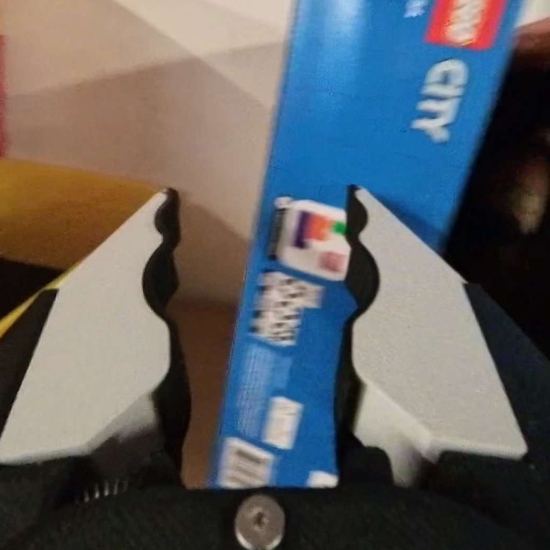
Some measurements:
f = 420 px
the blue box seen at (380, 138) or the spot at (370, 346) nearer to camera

the spot at (370, 346)

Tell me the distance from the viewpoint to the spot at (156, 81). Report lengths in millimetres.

356 millimetres

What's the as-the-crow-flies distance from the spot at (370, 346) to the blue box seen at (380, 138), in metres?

0.09 metres

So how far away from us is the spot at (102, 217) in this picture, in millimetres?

403 millimetres

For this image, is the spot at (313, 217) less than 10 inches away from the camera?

yes

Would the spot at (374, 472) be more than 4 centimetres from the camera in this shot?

yes

